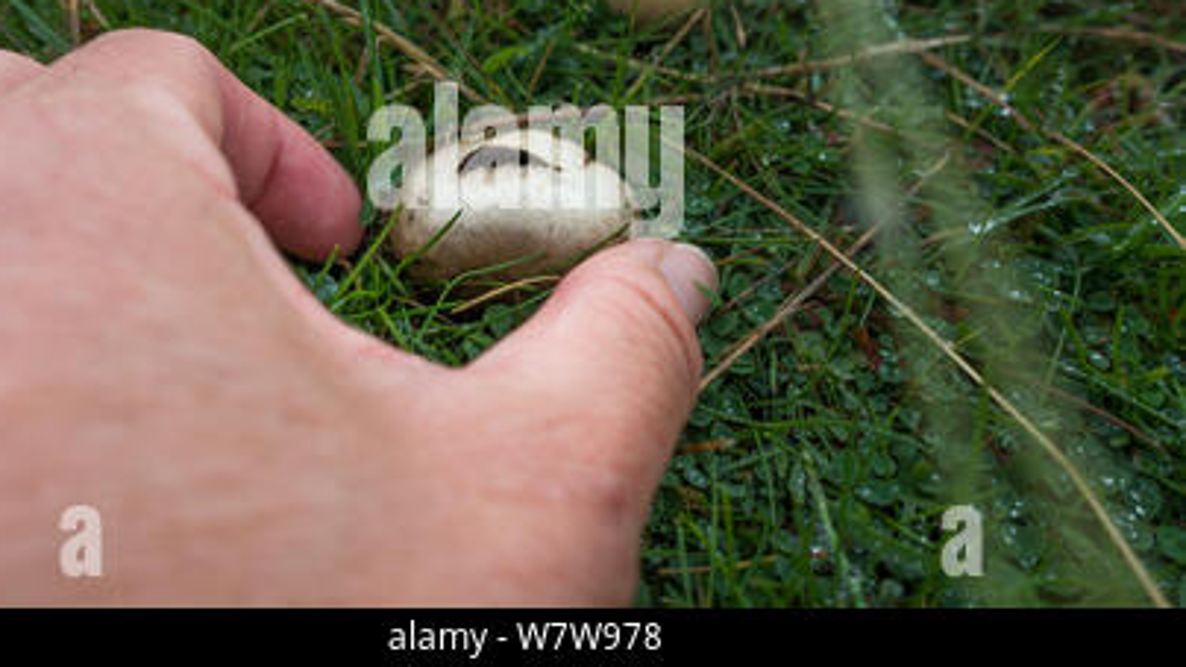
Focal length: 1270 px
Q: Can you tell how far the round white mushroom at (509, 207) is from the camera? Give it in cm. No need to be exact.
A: About 28 centimetres.
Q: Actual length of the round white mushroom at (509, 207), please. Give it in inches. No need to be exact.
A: About 2 inches.
